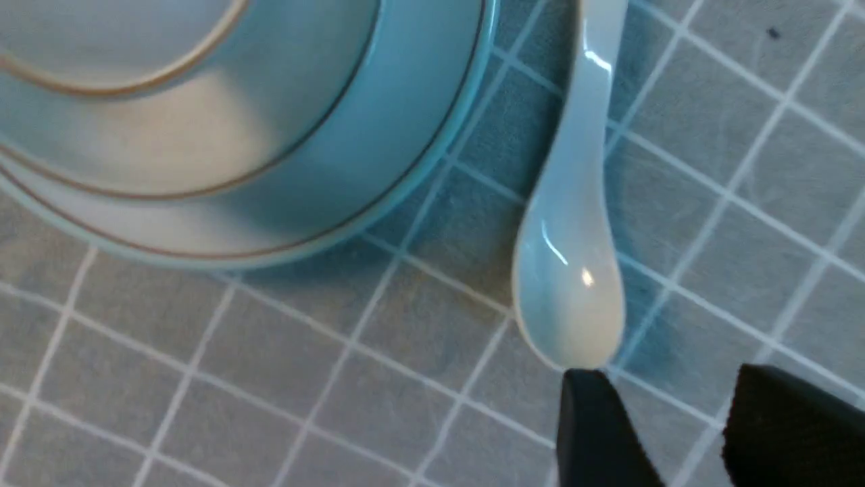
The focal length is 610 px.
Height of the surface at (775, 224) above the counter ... 0 cm
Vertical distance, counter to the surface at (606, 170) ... 0 cm
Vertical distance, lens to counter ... 23 cm
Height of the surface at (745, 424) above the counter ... 13 cm
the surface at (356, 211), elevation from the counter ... 2 cm
